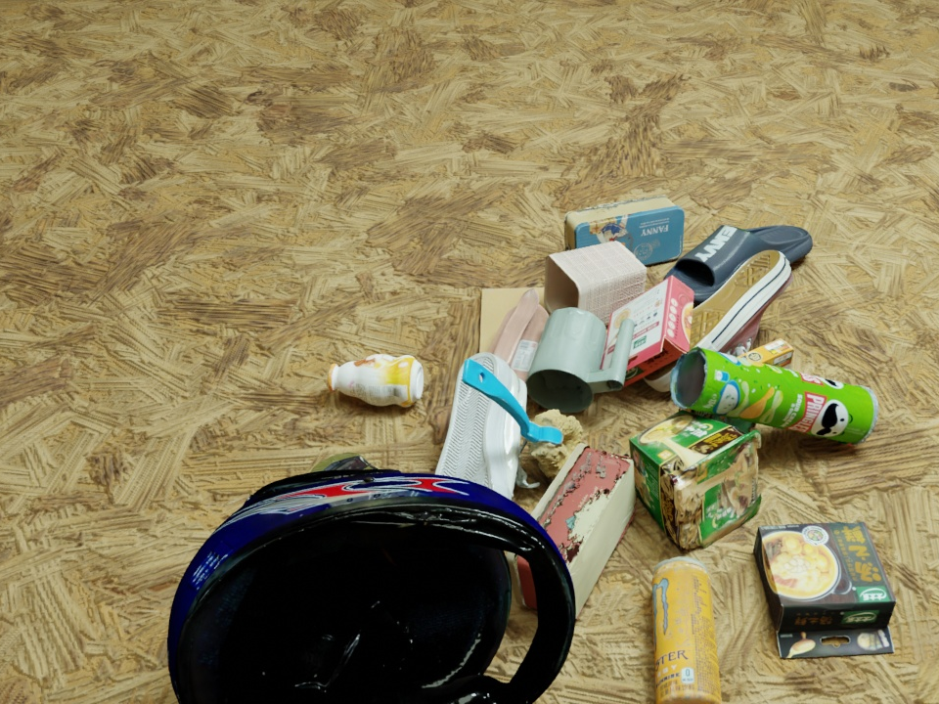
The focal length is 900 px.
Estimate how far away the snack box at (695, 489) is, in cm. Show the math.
Edges: (691, 413), (691, 550)
True size across the view ≈ 14.6 cm
Size in the image = 550 − 413 = 137 px
Depth = focal length × true size / size in the image = 900 × 14.6 / 137 = 95.9 cm
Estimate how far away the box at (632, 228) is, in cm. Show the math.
Edges: (564, 243), (684, 225)
True size across the view ≈ 17.5 cm
Size in the image = √((684 − 564)² + (243 − 225)²) = 121 px
Depth = focal length × true size / size in the image = 900 × 17.5 / 121 = 130.2 cm
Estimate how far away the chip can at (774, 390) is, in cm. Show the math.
Edges: (671, 374), (878, 417)
True size across the view ≈ 23.6 cm
Size in the image = √((878 − 671)² + (417 − 374)²) = 211 px
Depth = focal length × true size / size in the image = 900 × 23.6 / 211 = 100.7 cm
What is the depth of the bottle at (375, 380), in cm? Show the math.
Edges: (328, 377), (424, 382)
True size across the view ≈ 11.6 cm
Size in the image = √((424 − 328)² + (382 − 377)²) = 96 px
Depth = focal length × true size / size in the image = 900 × 11.6 / 96 = 108.8 cm
